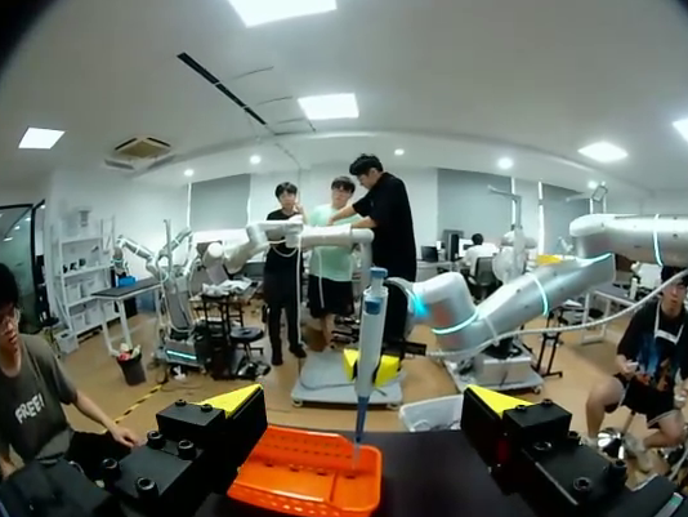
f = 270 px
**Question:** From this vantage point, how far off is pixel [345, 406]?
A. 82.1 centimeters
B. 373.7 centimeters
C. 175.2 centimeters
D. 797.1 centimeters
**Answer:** C

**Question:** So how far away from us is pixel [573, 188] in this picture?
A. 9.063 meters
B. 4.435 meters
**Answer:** B

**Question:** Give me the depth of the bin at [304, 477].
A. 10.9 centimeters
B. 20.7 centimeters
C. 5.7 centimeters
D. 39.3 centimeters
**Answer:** D

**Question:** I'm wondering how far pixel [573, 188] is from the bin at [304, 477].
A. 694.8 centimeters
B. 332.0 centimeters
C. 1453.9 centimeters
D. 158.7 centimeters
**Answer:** A

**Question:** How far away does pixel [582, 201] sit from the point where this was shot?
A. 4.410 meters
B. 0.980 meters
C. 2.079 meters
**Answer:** A

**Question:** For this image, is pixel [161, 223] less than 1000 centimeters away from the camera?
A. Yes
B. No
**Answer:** A

